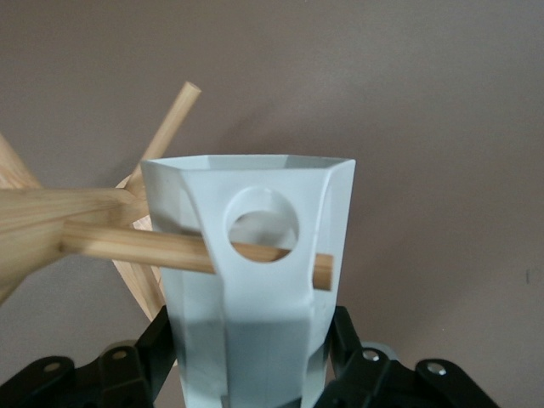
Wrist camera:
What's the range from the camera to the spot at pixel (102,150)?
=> Approximately 0.331 m.
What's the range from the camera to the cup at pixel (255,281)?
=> Approximately 0.101 m.
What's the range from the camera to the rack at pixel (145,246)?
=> Approximately 0.099 m.
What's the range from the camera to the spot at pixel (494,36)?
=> Approximately 0.423 m.
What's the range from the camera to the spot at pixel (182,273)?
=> Approximately 0.109 m.
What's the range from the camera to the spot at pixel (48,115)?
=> Approximately 0.319 m.
